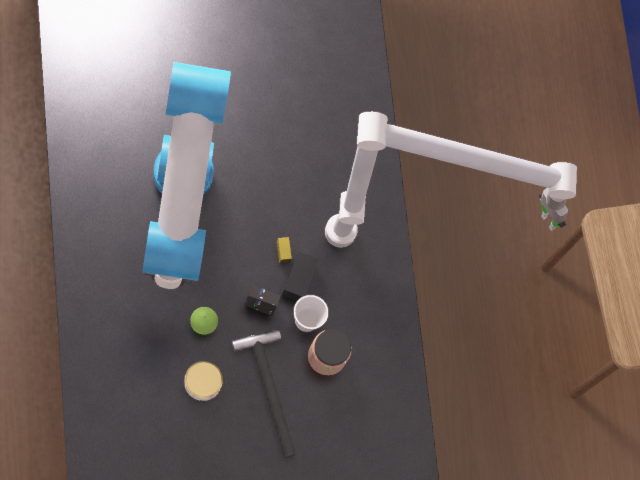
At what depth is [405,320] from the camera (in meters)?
3.976

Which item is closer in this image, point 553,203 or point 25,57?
point 553,203

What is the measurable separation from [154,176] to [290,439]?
0.685m

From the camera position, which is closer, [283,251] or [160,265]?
[160,265]

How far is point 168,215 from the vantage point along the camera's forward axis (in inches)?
135.83

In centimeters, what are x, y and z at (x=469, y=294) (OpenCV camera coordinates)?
(43.1, 15.7, 493.4)

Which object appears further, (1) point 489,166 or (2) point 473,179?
(2) point 473,179

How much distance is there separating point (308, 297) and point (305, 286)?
3.6cm

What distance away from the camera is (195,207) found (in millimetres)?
3455

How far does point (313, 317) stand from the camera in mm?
3944

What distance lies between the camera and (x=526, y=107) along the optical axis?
5.129m

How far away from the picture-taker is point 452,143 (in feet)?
11.251

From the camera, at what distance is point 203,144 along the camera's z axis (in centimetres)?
341.9

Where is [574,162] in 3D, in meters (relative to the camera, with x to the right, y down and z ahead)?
(0.758, -0.231, 5.099)

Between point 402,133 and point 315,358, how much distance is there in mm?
681

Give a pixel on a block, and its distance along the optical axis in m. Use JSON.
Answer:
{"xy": [284, 250], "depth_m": 3.952}

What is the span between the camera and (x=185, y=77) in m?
3.374

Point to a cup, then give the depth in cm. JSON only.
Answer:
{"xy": [310, 313], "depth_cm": 394.6}

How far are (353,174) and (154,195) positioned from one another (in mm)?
602
